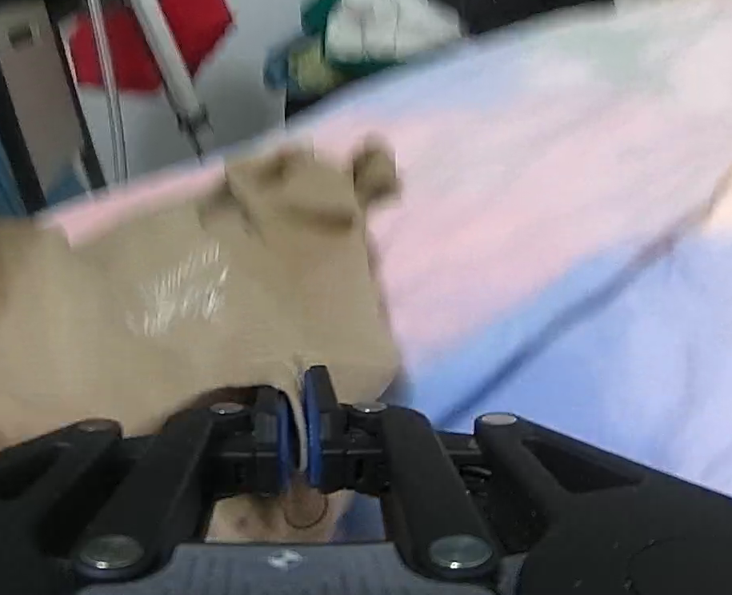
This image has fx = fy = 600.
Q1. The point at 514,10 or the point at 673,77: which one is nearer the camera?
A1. The point at 673,77

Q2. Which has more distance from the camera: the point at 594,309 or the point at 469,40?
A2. The point at 469,40

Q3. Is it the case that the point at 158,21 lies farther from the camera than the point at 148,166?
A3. No

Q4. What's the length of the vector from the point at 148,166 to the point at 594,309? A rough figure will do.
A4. 155 centimeters

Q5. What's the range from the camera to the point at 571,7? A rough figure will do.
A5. 105 centimeters

